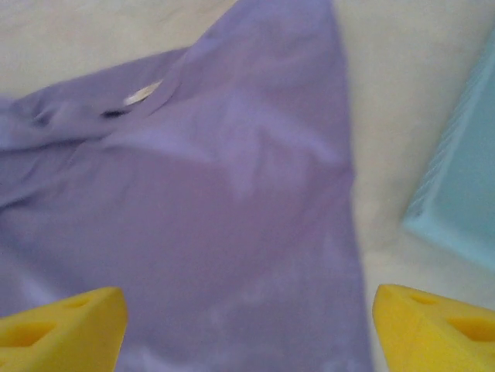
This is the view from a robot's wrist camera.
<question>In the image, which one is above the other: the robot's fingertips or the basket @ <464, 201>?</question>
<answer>the basket @ <464, 201></answer>
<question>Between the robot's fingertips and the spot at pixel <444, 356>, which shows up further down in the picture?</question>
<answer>the spot at pixel <444, 356></answer>
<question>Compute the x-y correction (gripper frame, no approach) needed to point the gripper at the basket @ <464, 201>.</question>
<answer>right: 201 mm, down: 63 mm</answer>
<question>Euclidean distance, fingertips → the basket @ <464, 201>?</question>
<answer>about 275 mm</answer>
